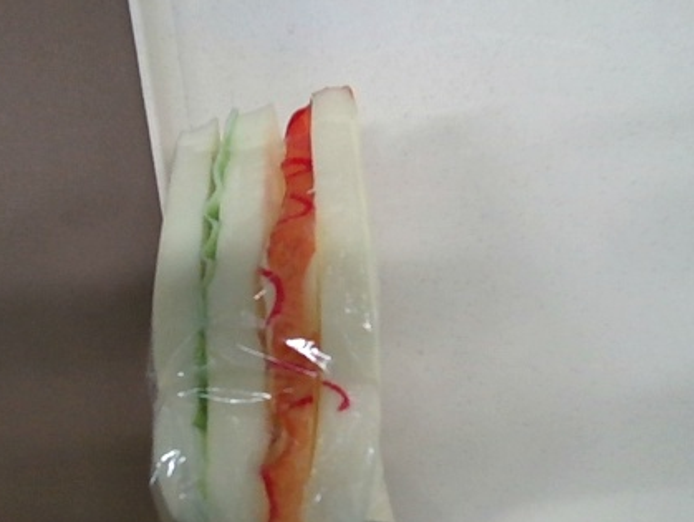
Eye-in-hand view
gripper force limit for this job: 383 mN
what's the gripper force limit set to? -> the gripper force limit is 383 mN.
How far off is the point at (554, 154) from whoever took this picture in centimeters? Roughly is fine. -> About 22 centimetres.
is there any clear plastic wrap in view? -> yes, there's shiny clear wrap around the food.
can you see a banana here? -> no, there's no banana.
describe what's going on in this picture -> a wrapped sandwich with white bread stands on its edge, showing layers of green and orange-red filling. it's against a plain whitish surface, with a darker brownish-grey area on the left.
